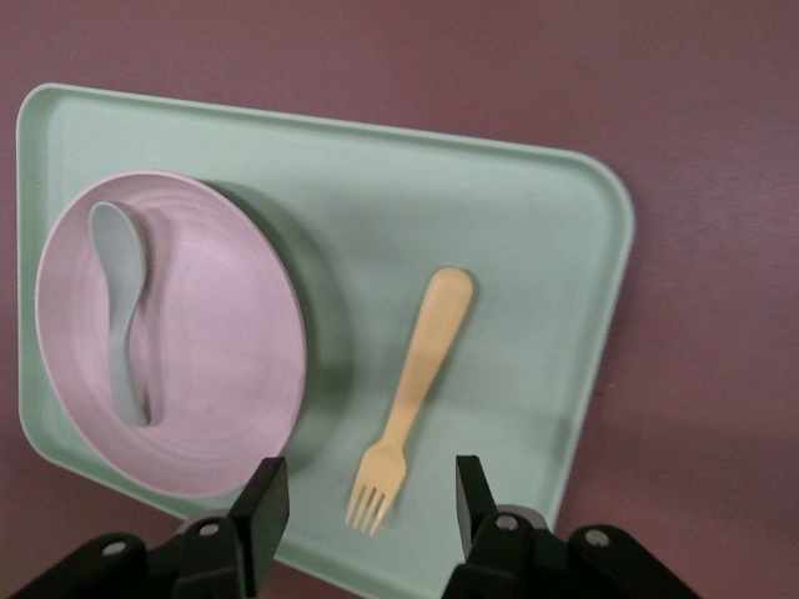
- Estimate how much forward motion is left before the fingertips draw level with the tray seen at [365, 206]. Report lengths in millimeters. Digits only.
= 105
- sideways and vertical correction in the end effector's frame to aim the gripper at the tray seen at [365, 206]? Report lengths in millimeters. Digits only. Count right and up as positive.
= [-8, 99]
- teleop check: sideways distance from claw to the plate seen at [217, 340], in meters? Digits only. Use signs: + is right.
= -0.102
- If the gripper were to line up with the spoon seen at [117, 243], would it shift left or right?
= left
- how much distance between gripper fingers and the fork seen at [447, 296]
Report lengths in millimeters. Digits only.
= 108
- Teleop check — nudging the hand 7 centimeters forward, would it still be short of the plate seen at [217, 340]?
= Yes
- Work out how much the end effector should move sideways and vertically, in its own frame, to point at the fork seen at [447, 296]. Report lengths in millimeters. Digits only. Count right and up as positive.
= [34, 52]
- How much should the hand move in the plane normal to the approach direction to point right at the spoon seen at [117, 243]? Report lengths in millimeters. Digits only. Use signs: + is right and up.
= [-159, 79]
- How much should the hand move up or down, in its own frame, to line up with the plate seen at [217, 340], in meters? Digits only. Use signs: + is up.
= 0.020
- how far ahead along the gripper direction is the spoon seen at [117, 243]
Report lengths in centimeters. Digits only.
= 13.6
